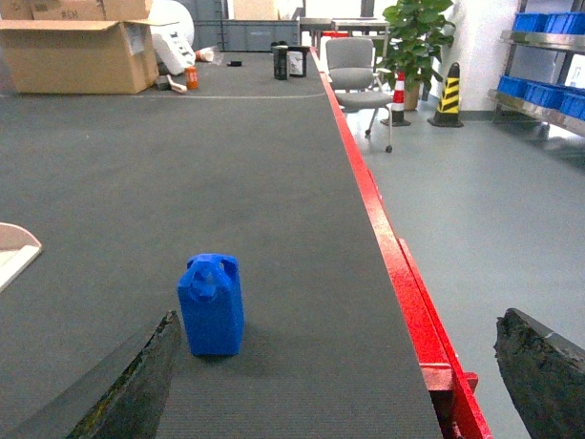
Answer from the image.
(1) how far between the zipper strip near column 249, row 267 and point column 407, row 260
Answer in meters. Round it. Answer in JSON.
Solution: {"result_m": null}
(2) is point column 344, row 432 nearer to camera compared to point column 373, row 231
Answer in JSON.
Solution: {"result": true}
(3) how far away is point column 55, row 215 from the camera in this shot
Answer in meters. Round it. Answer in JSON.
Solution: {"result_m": 0.61}
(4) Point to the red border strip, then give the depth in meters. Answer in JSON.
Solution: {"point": [398, 265], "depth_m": 0.48}
